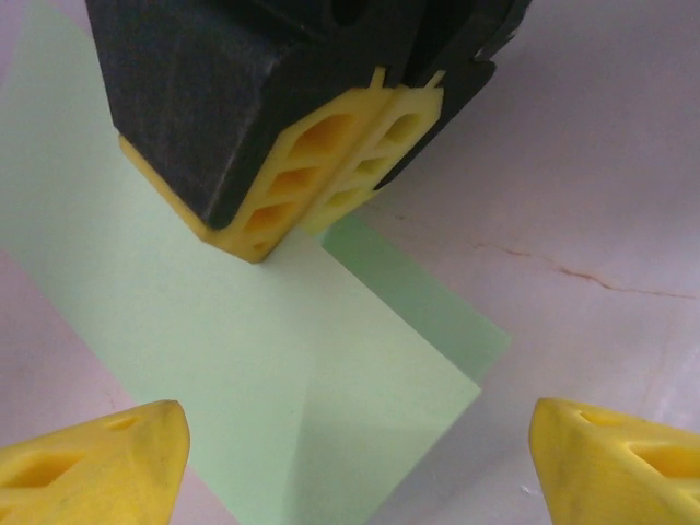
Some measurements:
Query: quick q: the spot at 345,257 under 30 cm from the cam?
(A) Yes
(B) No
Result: (A) Yes
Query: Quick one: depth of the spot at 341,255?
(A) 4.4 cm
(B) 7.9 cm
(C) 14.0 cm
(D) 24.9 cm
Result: (C) 14.0 cm
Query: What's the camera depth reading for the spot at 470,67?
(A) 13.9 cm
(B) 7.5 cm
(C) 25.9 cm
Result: (B) 7.5 cm
